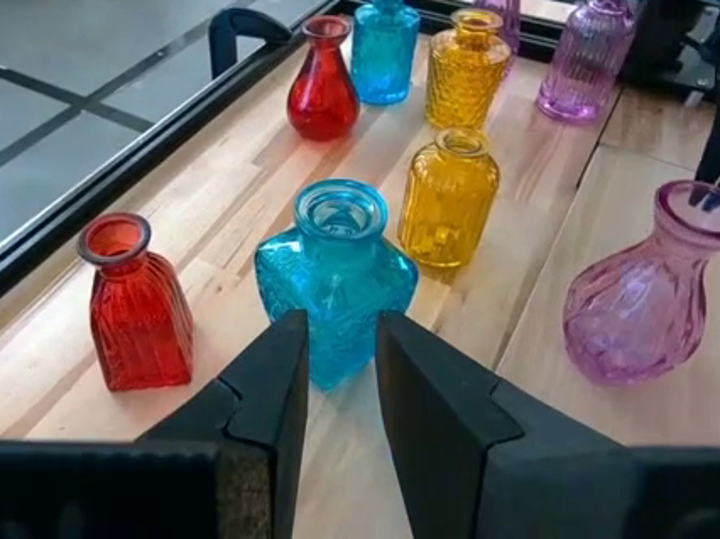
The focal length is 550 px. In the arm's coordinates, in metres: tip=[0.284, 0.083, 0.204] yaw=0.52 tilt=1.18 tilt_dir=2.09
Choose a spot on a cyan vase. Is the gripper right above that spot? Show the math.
Cyan vase: pixel (337, 276)
Going straight down, the gripper lands: below the image
Offset right in the image ≈ 0.008 m
Offset up in the image ≈ 0.120 m
Image right, in the arm's axes = (cos(yaw), sin(yaw)) = (cos(0.52), sin(0.52)) = (0.868, 0.497)
Image up, in the arm's axes = (-sin(yaw), cos(yaw)) = (-0.497, 0.868)
Move = offset right × image right + offset up × image up = 0.008 × (0.868, 0.497) + 0.120 × (-0.497, 0.868) = (-0.053, 0.108) m
New position = tip + move = (0.284, 0.083) + (-0.053, 0.108) = (0.231, 0.191) m
Distance to move = √((-0.053)² + 0.108²) = 0.120 m
Lined up (within 0.02 m)? 0.120 ≥ 0.02, so no
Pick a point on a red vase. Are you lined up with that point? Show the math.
Red vase: pixel (136, 303)
Going straight down, the gripper lands: below the image
Offset right in the image ≈ -0.099 m
Offset up in the image ≈ 0.126 m
Image right, in the arm's axes = (cos(yaw), sin(yaw)) = (cos(0.52), sin(0.52)) = (0.868, 0.497)
Image up, in the arm's axes = (-sin(yaw), cos(yaw)) = (-0.497, 0.868)
Move = offset right × image right + offset up × image up = -0.099 × (0.868, 0.497) + 0.126 × (-0.497, 0.868) = (-0.149, 0.060) m
New position = tip + move = (0.284, 0.083) + (-0.149, 0.060) = (0.135, 0.143) m
Distance to move = √((-0.149)² + 0.060²) = 0.161 m
Lined up (within 0.02 m)? 0.161 ≥ 0.02, so no
